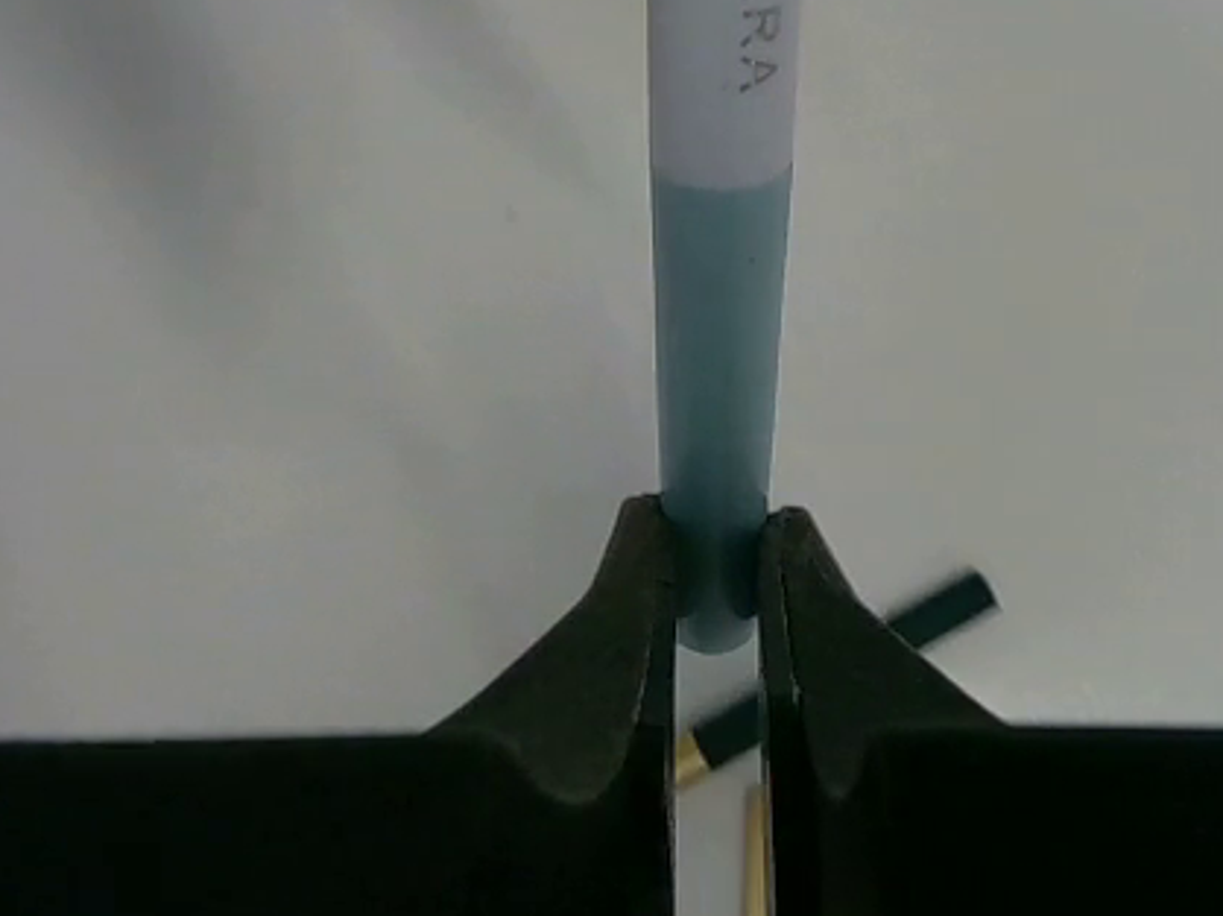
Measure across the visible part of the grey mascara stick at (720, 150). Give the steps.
Actual size ≈ 1.3 cm
Edges: (650, 150), (794, 150)
Size in the image = 794 - 650 = 144 px
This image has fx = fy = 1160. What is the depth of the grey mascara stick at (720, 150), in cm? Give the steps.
Depth = focal length * actual size / size in the image = 1160 * 1.3 / 144 = 10.5 cm
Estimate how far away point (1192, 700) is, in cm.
31.8
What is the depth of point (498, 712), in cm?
8.4
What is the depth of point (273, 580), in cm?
35.1
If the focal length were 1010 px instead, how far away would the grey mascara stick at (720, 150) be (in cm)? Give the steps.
Depth = focal length * actual size / size in the image = 1010 * 1.3 / 144 = 9.1 cm
